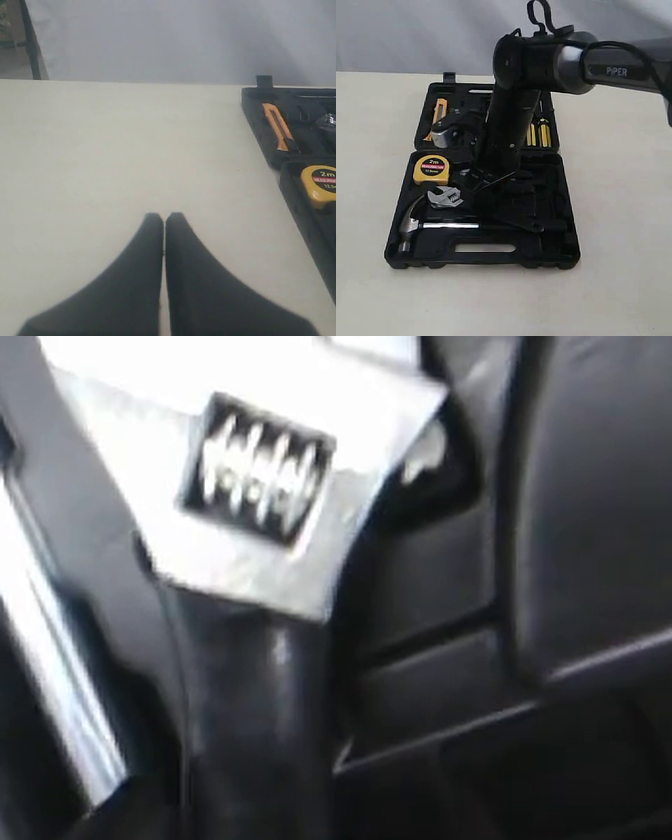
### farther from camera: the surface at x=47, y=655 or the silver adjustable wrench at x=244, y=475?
The surface at x=47, y=655.

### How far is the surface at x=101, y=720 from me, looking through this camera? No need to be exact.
Around 138 millimeters.

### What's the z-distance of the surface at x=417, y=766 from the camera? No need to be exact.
Around 132 millimeters.

